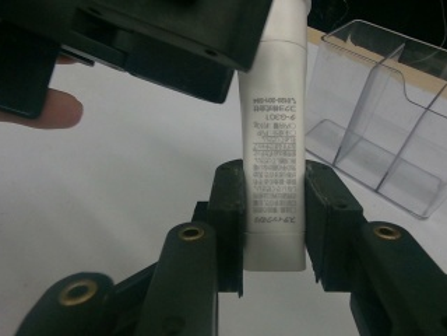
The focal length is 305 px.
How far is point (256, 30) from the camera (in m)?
0.07
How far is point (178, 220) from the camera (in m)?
0.22
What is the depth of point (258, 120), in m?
0.08
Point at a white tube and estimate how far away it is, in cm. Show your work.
Location: (271, 119)
Edges: (242, 135), (303, 136)
Size in pixels = √((303 - 242)² + (136 - 135)²) = 61 px
Physical size ≈ 1.7 cm
Distance = focal length × physical size / size in pixels = 305 × 1.7 / 61 = 8.5 cm
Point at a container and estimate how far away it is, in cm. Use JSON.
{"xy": [411, 119], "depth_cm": 19.9}
